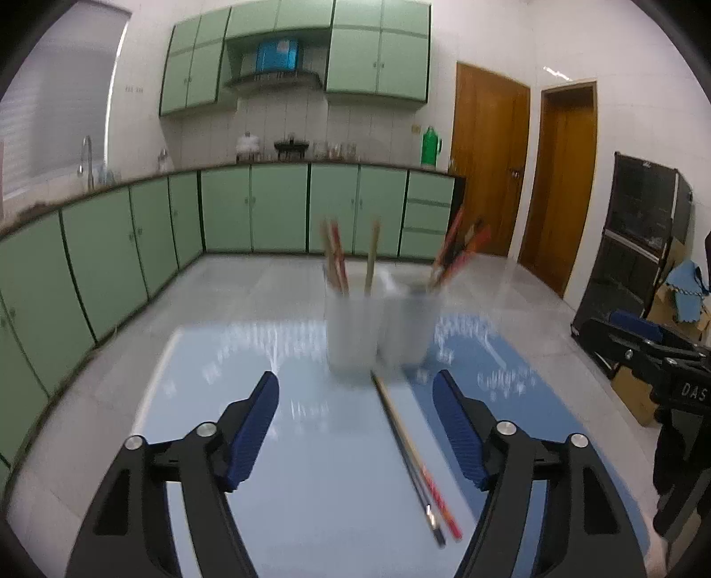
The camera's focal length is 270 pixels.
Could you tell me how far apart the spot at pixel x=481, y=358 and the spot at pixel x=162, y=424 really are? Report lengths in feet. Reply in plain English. ~1.5 ft
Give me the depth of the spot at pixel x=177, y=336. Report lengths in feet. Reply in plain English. About 1.3 ft from the camera.
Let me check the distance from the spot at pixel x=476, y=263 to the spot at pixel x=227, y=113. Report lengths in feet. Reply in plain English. My estimate is 9.3 ft.
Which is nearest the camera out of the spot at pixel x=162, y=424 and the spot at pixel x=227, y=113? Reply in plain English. Should be the spot at pixel x=162, y=424.
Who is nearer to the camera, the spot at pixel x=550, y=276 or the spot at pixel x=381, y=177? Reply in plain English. The spot at pixel x=381, y=177 is closer to the camera.
